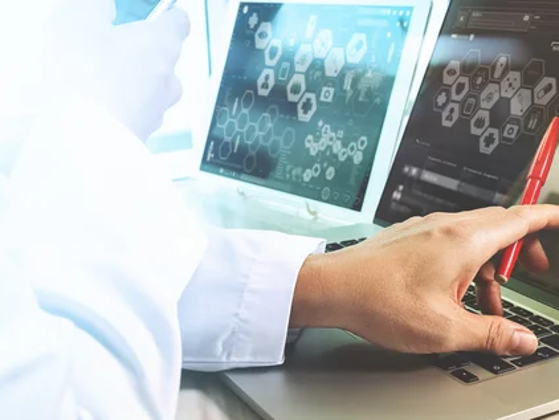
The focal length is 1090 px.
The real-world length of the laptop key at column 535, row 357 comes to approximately 1.1 inches.
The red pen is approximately 0.4 inches in width.
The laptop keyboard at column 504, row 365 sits 25.6 inches from the camera.
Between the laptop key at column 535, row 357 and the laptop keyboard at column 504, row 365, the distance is 1.1 inches.
